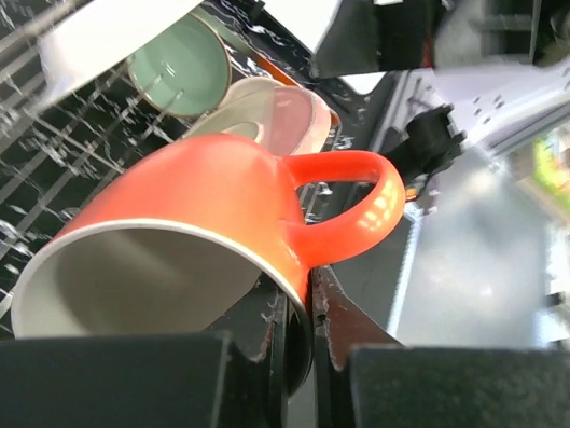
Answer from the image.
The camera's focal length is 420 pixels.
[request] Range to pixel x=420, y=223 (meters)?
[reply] 0.71 m
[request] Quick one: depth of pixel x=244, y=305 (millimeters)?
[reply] 101 mm
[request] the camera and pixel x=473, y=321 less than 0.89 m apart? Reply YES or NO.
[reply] YES
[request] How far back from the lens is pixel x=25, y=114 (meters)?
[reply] 0.46 m
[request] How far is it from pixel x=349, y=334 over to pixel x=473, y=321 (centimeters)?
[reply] 69 cm
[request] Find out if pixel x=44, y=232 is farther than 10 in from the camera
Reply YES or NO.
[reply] YES
